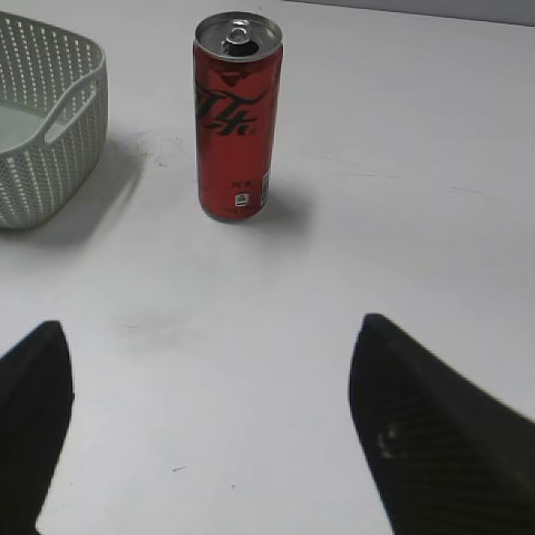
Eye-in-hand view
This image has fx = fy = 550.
Q1. From where the fingers are now, what move reaches the can at (x=237, y=50)? Give all three directions. Use centimeters. Round it.
A1. 2 centimeters to the right, 5 centimeters up, 24 centimeters forward

